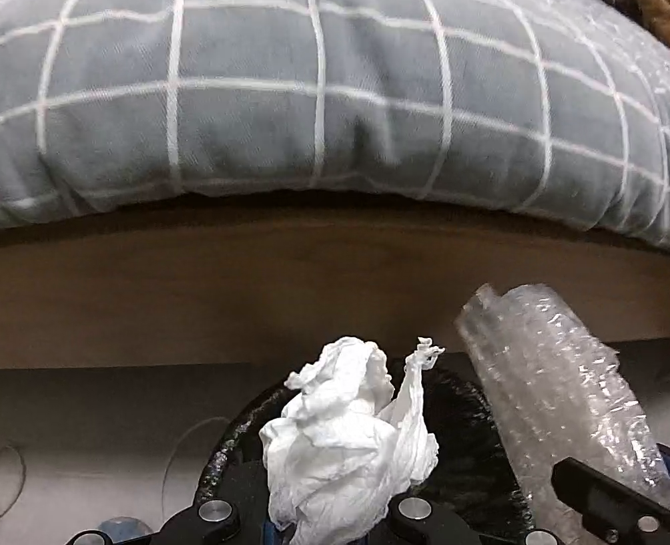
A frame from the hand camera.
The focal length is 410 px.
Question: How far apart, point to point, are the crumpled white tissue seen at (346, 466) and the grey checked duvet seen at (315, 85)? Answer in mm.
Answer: 115 mm

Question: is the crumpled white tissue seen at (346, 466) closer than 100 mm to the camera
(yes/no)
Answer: yes

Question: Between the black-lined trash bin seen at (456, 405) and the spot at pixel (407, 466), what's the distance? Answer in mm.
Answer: 279 mm

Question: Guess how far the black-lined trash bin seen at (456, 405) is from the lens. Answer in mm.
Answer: 331 mm

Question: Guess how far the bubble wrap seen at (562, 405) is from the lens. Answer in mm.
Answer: 126 mm

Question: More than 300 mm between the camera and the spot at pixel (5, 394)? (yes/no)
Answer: yes

